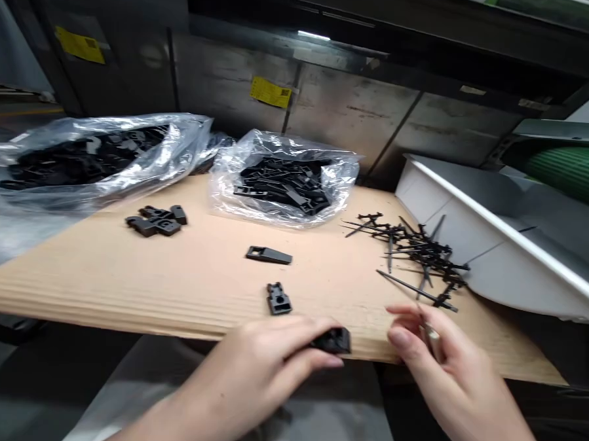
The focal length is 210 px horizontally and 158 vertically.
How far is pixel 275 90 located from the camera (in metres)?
0.420

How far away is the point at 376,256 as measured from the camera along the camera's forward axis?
1.002ft

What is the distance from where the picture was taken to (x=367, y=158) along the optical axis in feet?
1.841

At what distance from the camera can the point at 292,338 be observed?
141mm

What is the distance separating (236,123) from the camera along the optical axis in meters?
0.541

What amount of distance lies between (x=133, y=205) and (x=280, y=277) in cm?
23.4

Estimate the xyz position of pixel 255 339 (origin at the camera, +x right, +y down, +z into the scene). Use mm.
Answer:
(-24, 99, 135)

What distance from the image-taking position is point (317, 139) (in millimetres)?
614

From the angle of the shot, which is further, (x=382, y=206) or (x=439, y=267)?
(x=382, y=206)

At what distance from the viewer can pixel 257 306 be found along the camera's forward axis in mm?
210

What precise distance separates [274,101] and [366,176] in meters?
0.344

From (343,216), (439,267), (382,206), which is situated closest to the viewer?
(439,267)

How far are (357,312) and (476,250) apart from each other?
0.651ft

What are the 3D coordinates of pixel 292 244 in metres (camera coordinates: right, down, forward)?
(-0.002, 0.044, 0.294)

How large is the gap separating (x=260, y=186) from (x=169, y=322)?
0.239m

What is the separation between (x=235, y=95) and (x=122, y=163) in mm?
344

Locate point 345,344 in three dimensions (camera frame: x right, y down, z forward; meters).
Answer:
(0.039, 0.124, 0.161)

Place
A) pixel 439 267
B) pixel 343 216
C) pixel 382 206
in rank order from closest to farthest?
1. pixel 439 267
2. pixel 343 216
3. pixel 382 206

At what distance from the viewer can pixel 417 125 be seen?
18.56 inches

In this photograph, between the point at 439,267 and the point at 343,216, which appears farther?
the point at 343,216

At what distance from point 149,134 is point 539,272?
1.877 feet

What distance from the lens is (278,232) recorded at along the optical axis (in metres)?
0.311
